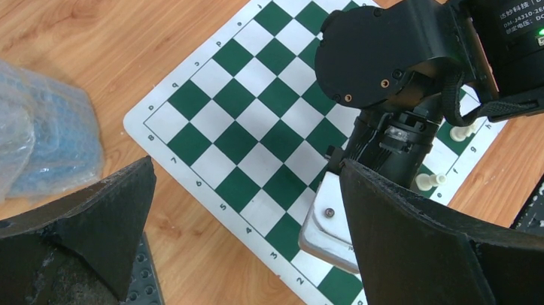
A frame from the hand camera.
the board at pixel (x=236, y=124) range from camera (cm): 37
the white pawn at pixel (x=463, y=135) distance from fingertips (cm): 34
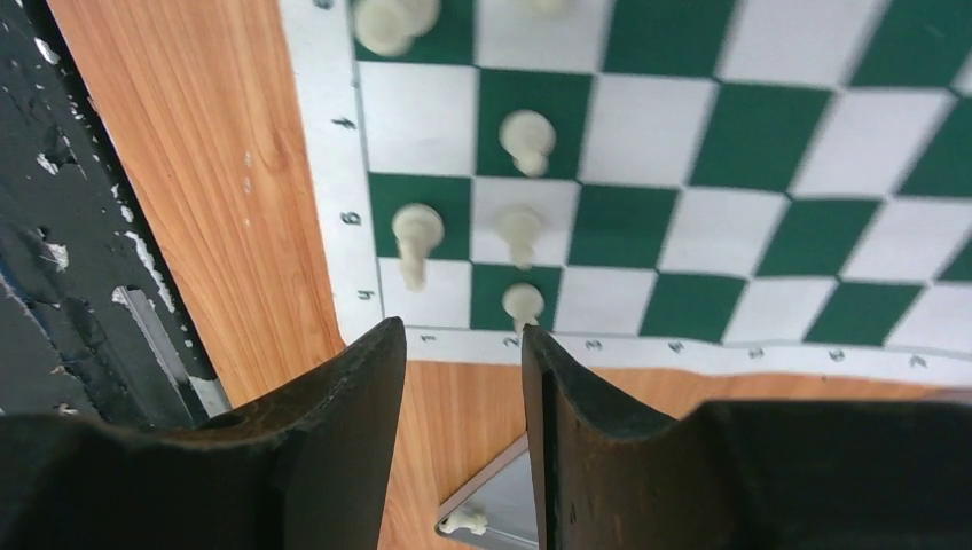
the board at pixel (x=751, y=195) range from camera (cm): 17
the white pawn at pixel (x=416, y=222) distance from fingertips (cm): 5
